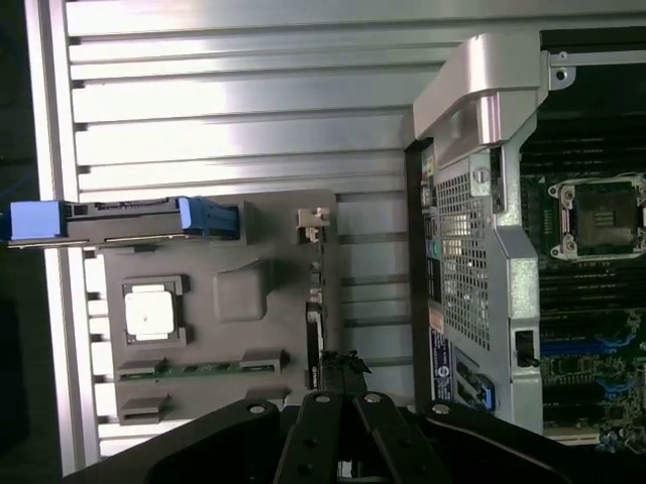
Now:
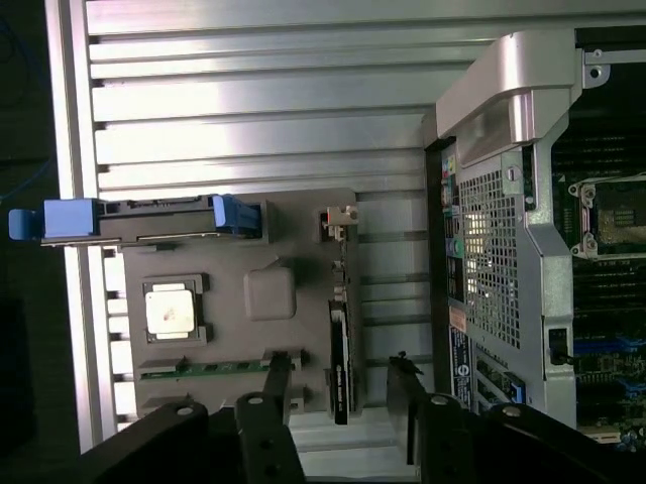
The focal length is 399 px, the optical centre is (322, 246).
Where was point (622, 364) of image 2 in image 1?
[602, 365]
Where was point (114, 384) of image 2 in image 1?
[95, 385]
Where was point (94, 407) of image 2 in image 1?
[75, 409]
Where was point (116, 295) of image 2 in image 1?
[97, 297]
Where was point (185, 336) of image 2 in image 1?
[164, 337]
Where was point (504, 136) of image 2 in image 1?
[475, 138]
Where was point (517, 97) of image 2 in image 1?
[484, 99]
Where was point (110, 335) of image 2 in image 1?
[91, 336]
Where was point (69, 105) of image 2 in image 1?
[49, 106]
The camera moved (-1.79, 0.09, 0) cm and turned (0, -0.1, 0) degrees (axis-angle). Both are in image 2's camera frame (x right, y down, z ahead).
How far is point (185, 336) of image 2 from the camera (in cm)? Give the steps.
In image 1: (164, 337)
Lens distortion: small
With the camera's turn undone = (164, 337) rotated by (0, 0.1, 0) degrees = (165, 337)
Shift in x = 165 - 185 = -20 px
Pixels from centre = 165 - 322 = -157 px
Depth = (focal length * move right - pixels from centre * move ahead) / shift = (399 * (-1.79) - (-157) * 0) / (-20) = (-714.21 - 0) / (-20) = -714.21 / (-20) = 35.7 cm
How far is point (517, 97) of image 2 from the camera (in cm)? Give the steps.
In image 1: (484, 99)
Lens distortion: small
With the camera's turn undone = (484, 99) rotated by (0, 0.1, 0) degrees = (485, 99)
Shift in x = 485 - 517 = -32 px
Pixels from centre = 485 - 322 = 163 px
Depth = (focal length * move right - pixels from centre * move ahead) / shift = (399 * (-1.79) - 163 * 0) / (-32) = (-714.21 - 0) / (-32) = -714.21 / (-32) = 22.3 cm
